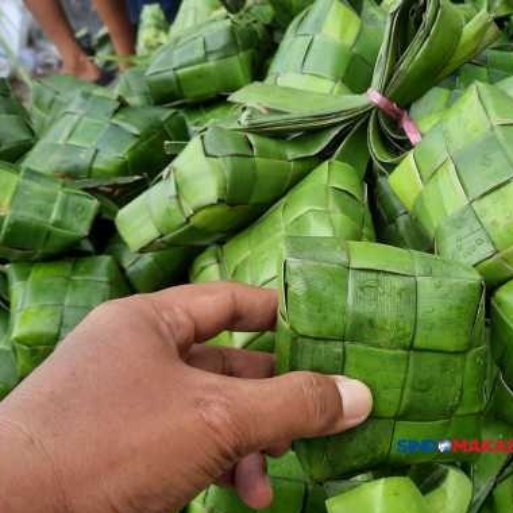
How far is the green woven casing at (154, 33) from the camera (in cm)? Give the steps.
Edges: (156, 3), (150, 54)
Physical size ≈ 6.7 cm
Apparent size = √((156 - 150)² + (54 - 3)²) = 51 px
Focal length ≈ 590 px
Distance from the camera = focal length × physical size / apparent size = 590 × 6.7 / 51 = 77.5 cm
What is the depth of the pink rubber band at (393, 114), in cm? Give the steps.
Edges: (370, 88), (419, 142)
Physical size ≈ 4.2 cm
Apparent size = √((419 - 370)² + (142 - 88)²) = 73 px
Distance from the camera = focal length × physical size / apparent size = 590 × 4.2 / 73 = 33.9 cm
